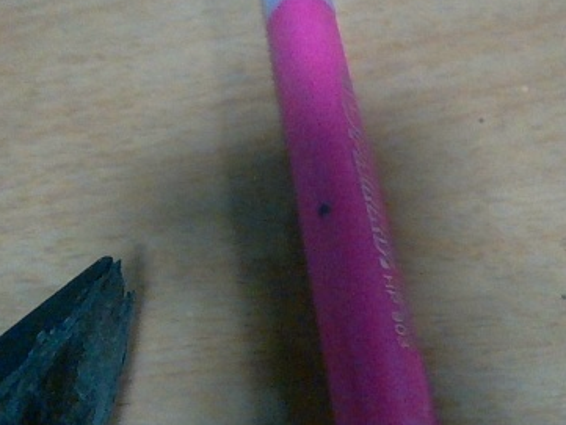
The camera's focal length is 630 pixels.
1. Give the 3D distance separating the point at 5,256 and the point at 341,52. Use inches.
about 3.2 in
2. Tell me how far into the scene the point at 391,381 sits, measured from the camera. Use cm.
about 9.9 cm
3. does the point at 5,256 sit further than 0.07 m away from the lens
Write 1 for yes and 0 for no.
1
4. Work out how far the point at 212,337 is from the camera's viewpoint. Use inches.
about 4.7 in
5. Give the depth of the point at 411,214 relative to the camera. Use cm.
about 12.4 cm
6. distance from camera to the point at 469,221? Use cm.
about 12.2 cm
